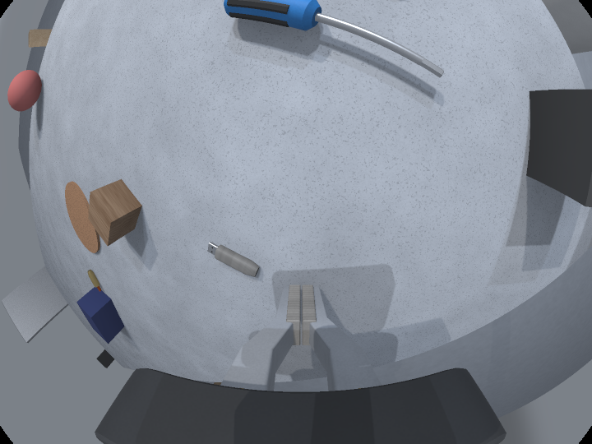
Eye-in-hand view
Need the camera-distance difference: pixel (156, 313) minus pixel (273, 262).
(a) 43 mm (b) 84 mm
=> (b) 84 mm
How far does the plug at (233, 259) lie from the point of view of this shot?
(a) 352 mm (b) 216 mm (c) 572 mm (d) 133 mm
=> (d) 133 mm
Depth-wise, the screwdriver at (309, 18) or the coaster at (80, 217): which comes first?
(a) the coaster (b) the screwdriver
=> (b) the screwdriver
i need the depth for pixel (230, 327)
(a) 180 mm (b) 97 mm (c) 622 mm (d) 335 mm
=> (a) 180 mm
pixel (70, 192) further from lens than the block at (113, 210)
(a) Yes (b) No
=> (a) Yes
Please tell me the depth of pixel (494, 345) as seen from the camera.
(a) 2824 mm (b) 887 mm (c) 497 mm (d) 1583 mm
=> (b) 887 mm
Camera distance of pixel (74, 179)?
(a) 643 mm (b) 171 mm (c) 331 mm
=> (b) 171 mm
